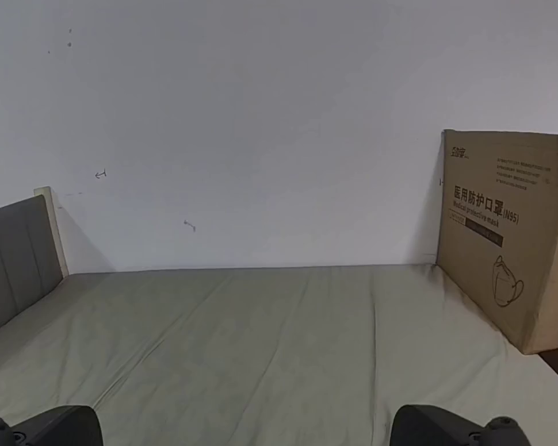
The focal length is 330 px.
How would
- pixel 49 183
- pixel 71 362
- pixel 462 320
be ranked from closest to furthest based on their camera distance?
pixel 71 362, pixel 462 320, pixel 49 183

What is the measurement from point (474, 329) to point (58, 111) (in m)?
1.55

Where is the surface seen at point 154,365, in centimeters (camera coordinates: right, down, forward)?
(-26.2, 29.9, 61.0)

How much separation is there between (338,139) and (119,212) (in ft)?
2.73

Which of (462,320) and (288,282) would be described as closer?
(462,320)

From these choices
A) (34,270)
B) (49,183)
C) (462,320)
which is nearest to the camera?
(462,320)

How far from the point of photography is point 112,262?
1181mm

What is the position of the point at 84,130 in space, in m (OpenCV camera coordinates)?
(-0.716, -0.371, 1.059)

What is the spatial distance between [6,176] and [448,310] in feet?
5.71

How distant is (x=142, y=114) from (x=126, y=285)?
1.998 feet

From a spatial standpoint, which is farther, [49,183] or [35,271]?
[49,183]

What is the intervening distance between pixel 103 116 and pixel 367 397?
1.19 metres

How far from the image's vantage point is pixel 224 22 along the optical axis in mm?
978

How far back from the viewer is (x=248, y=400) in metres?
0.52

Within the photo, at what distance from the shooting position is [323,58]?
1.01m

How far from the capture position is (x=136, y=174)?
3.619 ft

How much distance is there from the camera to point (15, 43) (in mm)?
951

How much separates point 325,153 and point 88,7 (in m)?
1.06

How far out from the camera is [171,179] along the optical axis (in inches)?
43.66

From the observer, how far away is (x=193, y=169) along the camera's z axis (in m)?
1.10

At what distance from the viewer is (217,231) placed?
45.37 inches

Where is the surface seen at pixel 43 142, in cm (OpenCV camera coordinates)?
(-92.3, -35.5, 106.1)

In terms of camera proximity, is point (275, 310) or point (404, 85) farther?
point (404, 85)
